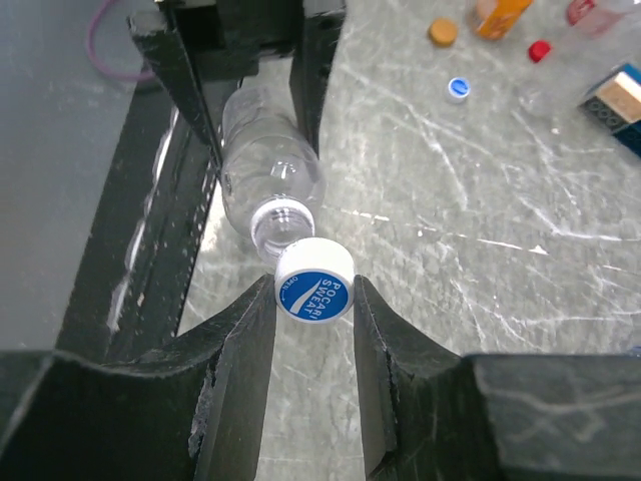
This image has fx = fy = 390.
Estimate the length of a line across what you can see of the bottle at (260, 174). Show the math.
True size ≈ 6.0 cm
Edges: (223, 202), (305, 141)
Size in pixels = √((305 - 223)² + (202 - 141)²) = 102 px
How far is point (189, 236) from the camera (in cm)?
44.8
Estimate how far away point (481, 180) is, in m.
0.515
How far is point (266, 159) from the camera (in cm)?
21.2
